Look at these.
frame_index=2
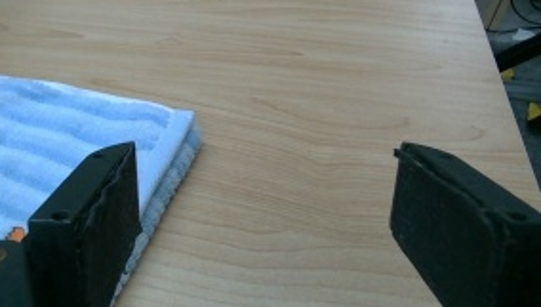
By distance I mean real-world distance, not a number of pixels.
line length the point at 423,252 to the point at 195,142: 0.159 m.
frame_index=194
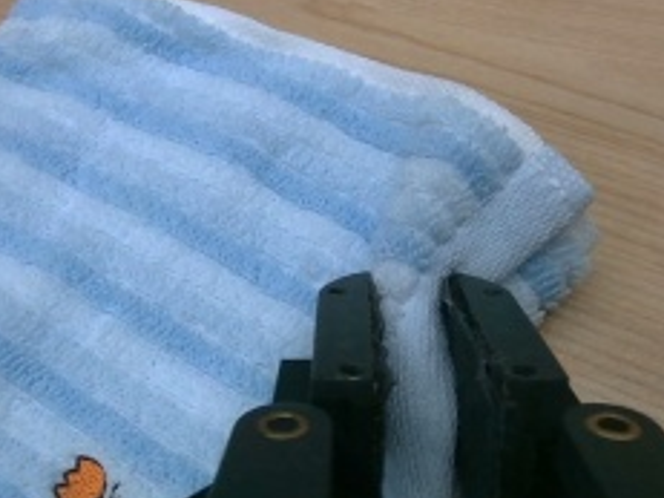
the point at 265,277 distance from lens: 0.108 m.
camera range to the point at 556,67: 0.146 m.
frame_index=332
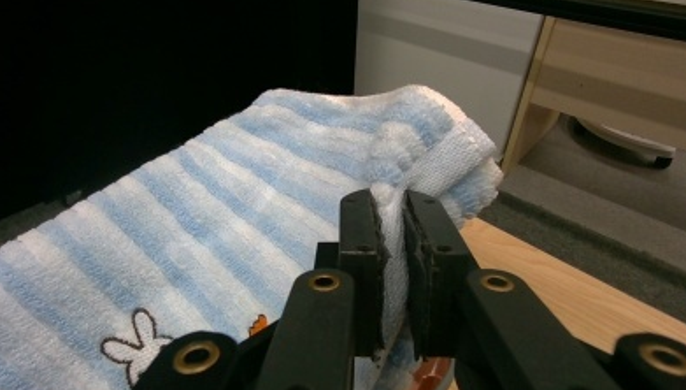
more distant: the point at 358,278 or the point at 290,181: The point at 290,181.
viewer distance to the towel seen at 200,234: 0.150 m.
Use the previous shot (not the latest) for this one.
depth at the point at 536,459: 0.068 m.
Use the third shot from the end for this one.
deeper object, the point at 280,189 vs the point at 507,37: The point at 507,37.
